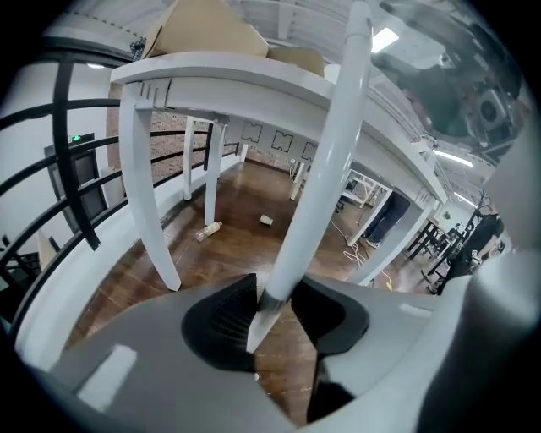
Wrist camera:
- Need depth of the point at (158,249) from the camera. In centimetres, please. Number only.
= 31.7
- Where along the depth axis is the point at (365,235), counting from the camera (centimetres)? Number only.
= 157.8
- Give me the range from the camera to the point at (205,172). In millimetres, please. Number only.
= 1458
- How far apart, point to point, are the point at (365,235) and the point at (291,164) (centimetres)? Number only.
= 227.2
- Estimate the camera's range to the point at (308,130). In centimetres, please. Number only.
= 16.0
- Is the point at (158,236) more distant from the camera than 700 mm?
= No.
